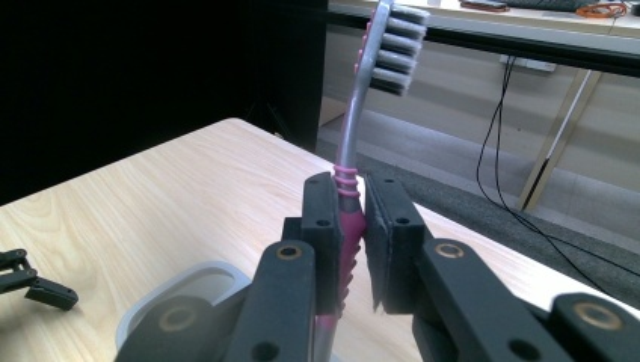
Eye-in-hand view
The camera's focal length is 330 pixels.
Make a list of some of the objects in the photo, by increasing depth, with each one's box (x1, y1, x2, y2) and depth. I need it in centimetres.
gray plastic tray: [116, 261, 251, 350]; 22.3 cm
white power strip: [500, 54, 555, 72]; 110.4 cm

